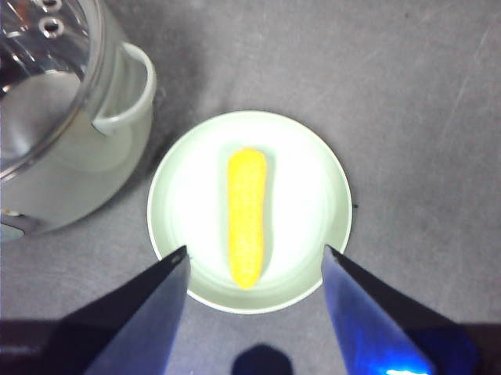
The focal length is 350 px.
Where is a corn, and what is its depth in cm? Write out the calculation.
Location: (246, 215)
Endpoints: (247, 148), (247, 288)
Size in the image = 288 - 148 = 140 px
True size ~ 13.5 cm
Distance from the camera = focal length * true size / size in the image = 350 * 13.5 / 140 = 33.8 cm
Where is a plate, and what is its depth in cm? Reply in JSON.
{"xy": [314, 173], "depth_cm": 37.1}
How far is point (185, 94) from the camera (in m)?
0.409
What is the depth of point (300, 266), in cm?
35.1
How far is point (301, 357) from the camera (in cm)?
33.6
